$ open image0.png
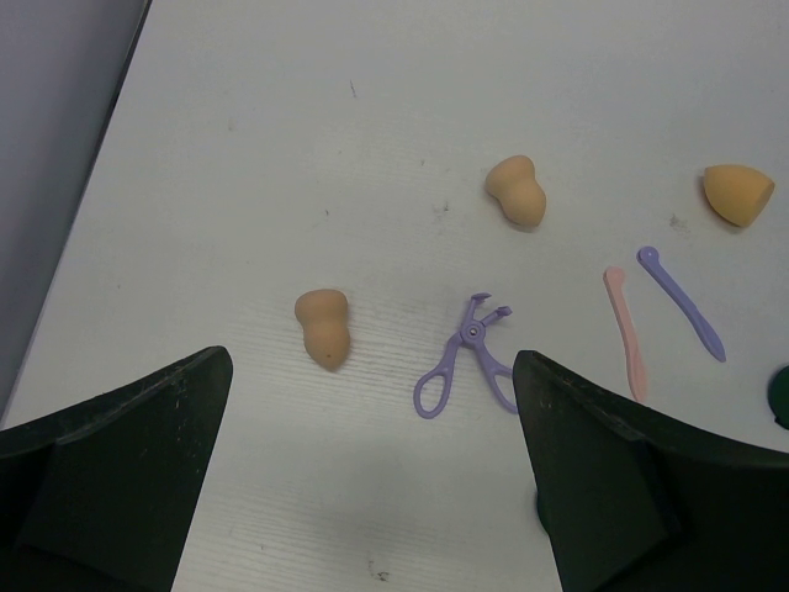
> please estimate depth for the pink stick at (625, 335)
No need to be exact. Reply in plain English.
The depth at the pink stick at (625, 335) is 15 in.
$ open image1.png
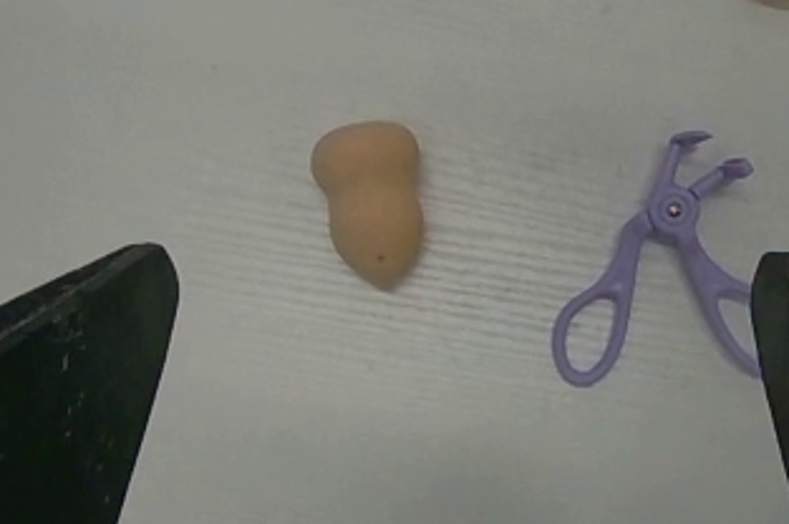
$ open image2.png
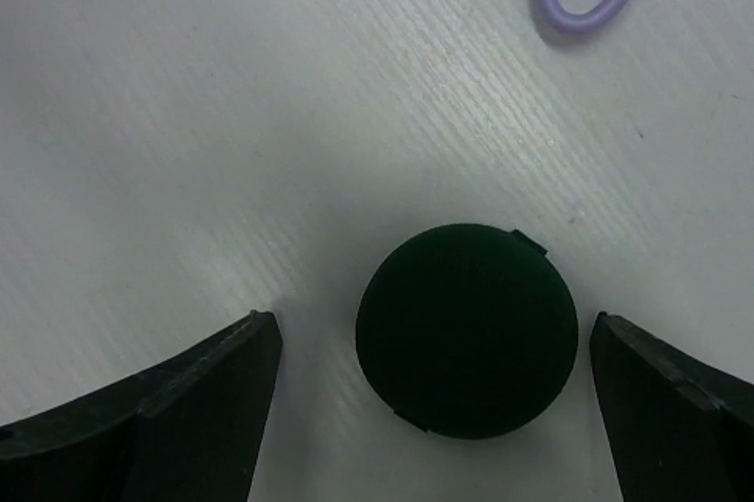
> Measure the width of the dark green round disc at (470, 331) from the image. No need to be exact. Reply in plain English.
The estimated width of the dark green round disc at (470, 331) is 2 in.
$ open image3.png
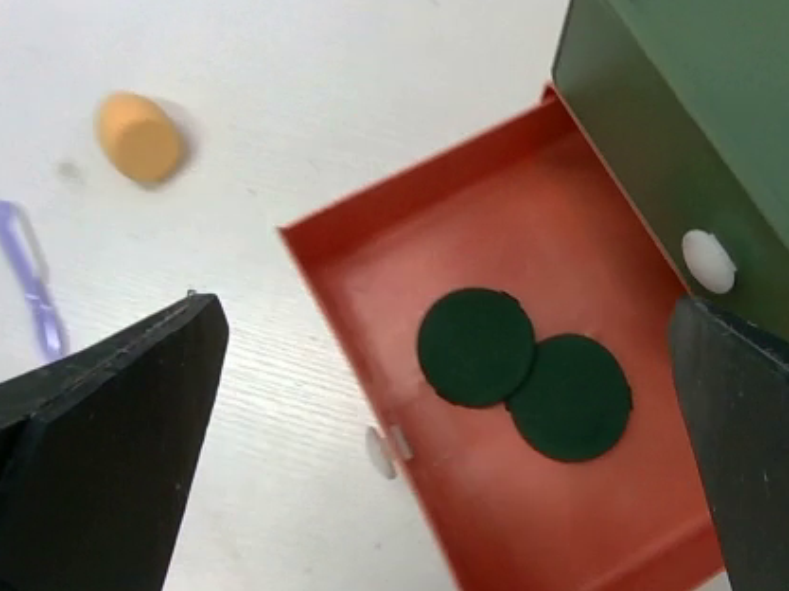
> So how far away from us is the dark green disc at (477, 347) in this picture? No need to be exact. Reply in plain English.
Relative to the camera, the dark green disc at (477, 347) sits at a depth of 13 in.
